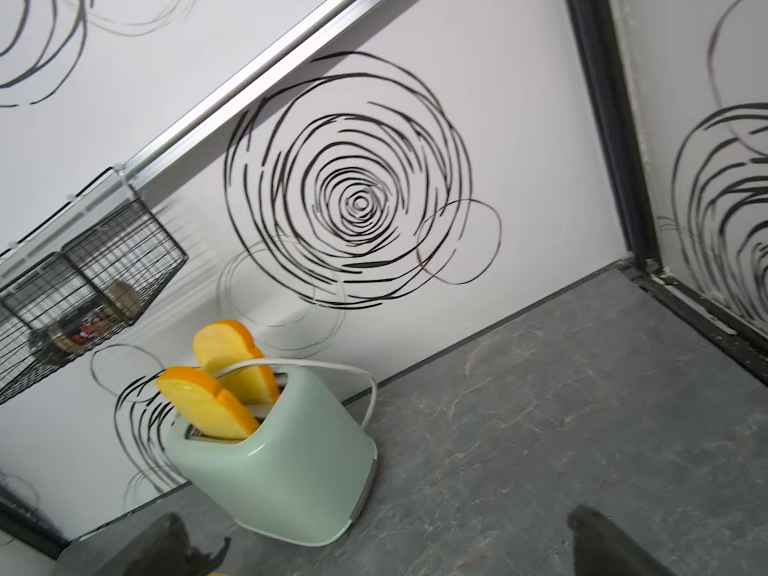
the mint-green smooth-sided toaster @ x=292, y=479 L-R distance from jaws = 3in to the left
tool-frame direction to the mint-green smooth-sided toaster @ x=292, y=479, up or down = down
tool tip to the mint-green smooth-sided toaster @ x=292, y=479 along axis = 8in
